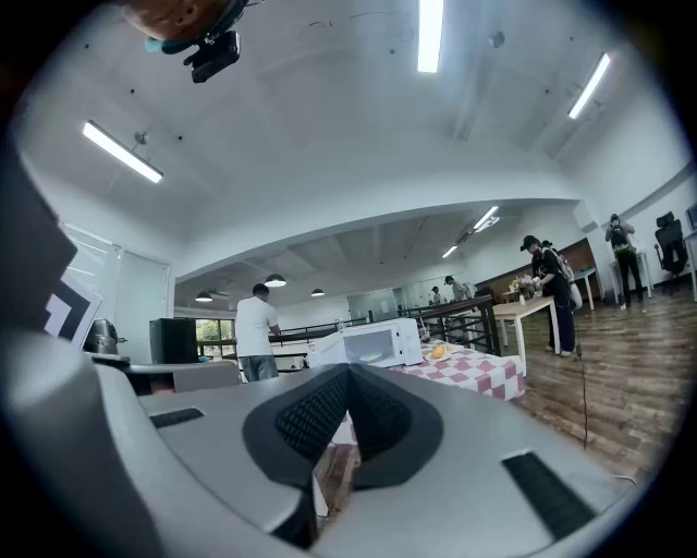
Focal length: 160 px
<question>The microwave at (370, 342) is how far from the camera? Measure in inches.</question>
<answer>approx. 39.9 in</answer>
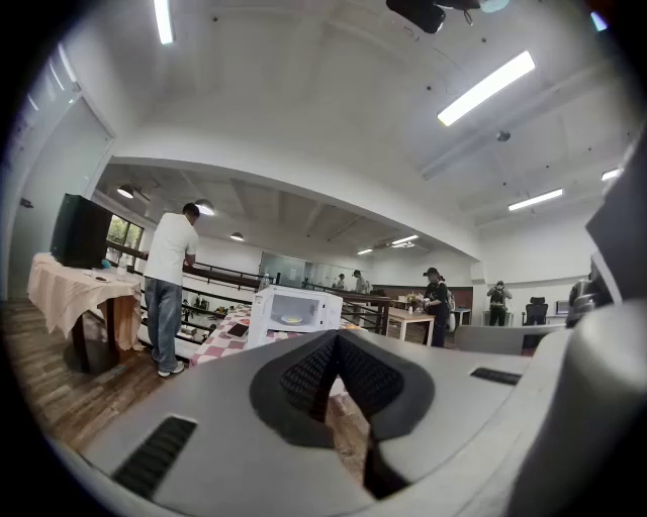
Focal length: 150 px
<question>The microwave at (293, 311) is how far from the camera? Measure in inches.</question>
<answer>approx. 40.2 in</answer>
